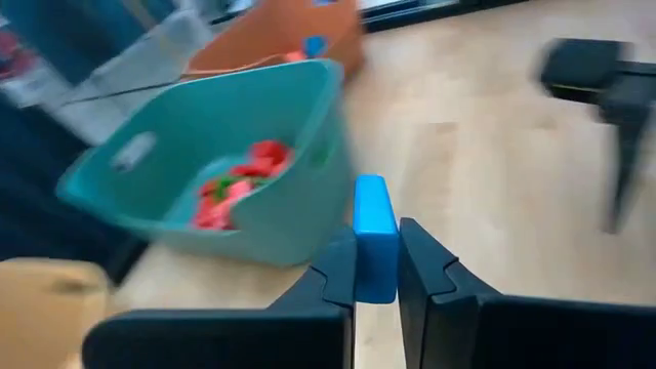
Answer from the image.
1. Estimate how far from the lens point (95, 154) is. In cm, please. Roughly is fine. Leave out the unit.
37
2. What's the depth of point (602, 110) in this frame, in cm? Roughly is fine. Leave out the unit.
18
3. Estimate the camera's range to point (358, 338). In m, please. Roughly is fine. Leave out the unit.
0.25
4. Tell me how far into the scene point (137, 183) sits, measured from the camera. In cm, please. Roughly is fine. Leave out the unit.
40
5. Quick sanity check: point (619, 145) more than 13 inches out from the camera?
no
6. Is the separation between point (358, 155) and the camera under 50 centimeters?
yes
